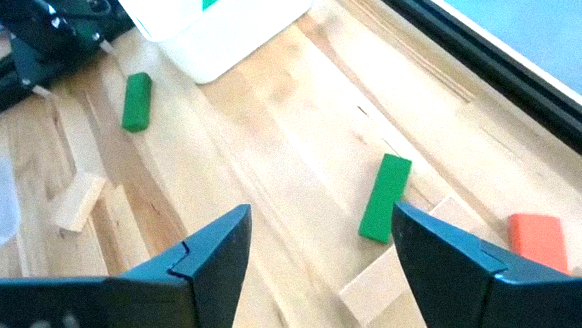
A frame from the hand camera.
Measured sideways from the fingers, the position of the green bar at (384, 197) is 6.3 centimetres to the right.
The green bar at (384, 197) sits 24.8 centimetres from the camera.
